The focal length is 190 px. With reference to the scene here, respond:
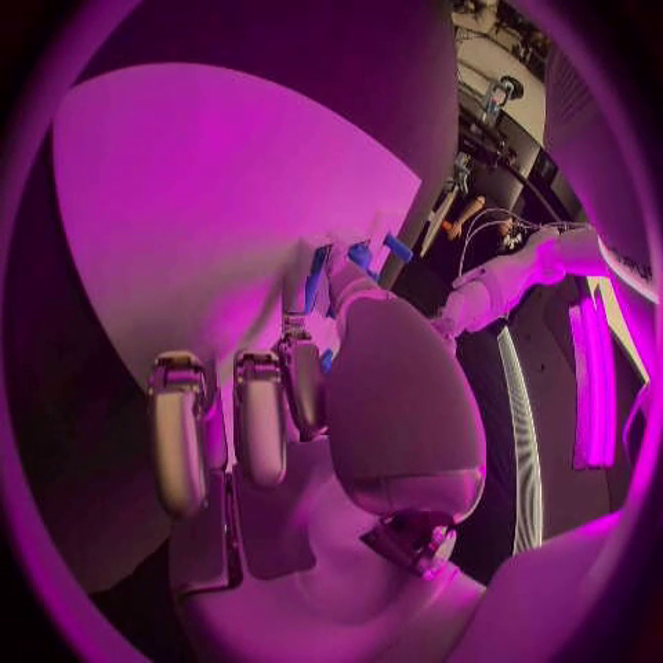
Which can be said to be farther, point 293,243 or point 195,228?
point 293,243

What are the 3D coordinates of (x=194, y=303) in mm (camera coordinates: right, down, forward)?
(-63, -10, 74)

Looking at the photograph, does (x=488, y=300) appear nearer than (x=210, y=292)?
No

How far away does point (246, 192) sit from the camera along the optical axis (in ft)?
0.22

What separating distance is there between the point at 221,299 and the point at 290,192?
2.27 inches

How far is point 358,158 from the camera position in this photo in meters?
0.11

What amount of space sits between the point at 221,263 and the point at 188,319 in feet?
0.09

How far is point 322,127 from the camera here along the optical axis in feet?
0.25

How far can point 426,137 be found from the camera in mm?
183

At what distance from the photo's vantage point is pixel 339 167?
103 mm

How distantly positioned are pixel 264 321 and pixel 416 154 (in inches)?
9.93

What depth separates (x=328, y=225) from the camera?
0.13 meters

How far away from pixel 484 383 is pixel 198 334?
2.23m

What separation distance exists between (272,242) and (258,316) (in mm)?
45

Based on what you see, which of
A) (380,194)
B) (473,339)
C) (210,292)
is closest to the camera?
(210,292)

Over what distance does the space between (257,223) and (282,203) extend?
0.63 inches

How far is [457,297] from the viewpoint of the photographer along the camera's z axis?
365 millimetres

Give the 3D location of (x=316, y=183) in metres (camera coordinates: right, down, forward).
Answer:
(-0.006, -0.070, 0.097)

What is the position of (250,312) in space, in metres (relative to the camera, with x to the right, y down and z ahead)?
(-0.049, -0.009, 0.114)

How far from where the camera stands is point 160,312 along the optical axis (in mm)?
61

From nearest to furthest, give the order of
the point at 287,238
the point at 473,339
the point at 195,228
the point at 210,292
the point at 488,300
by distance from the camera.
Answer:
the point at 195,228
the point at 210,292
the point at 287,238
the point at 488,300
the point at 473,339

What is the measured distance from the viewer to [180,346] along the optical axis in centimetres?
7.8

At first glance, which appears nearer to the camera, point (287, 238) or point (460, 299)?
point (287, 238)
